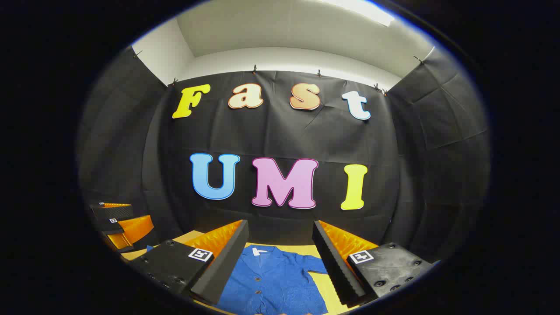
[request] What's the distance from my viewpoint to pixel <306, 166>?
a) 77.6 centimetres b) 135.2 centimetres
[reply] a
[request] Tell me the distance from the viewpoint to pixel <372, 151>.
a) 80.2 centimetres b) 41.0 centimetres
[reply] a
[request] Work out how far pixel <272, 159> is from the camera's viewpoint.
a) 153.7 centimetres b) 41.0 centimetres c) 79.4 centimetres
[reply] c
